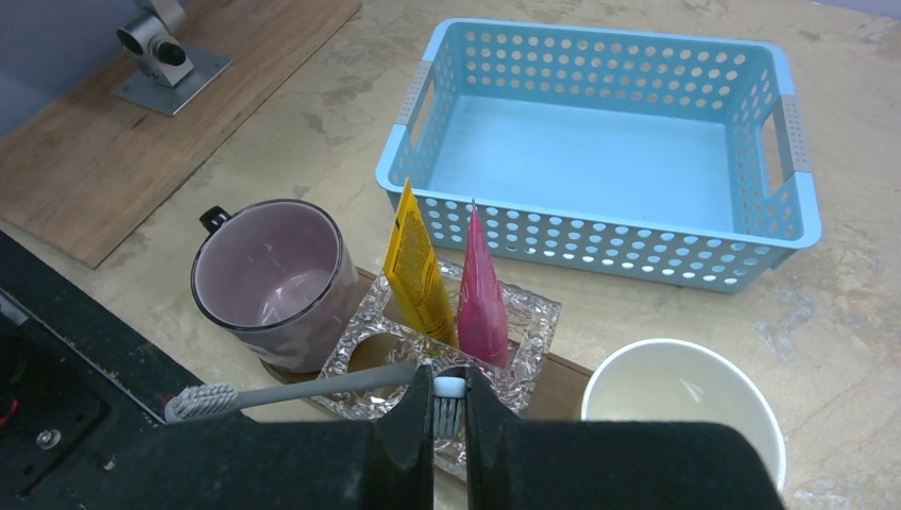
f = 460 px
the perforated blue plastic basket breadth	11.7 inches
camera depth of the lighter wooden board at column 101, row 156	18.5 inches
